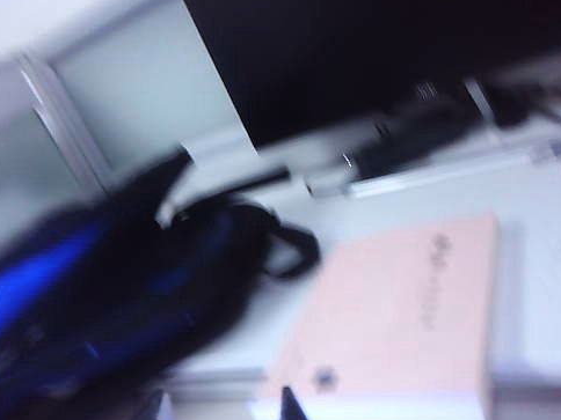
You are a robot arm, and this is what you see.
What distance is the point at 215,396 from the camera at? Answer: Roughly 0.527 m
Let me know the depth of the book near 398,321. Answer: Roughly 0.390 m
How far is the point at 103,98 from me, looking through this camera? Answer: Roughly 1.030 m
How much is the distance from the book near 398,321 to the point at 141,194? Answer: Roughly 0.304 m
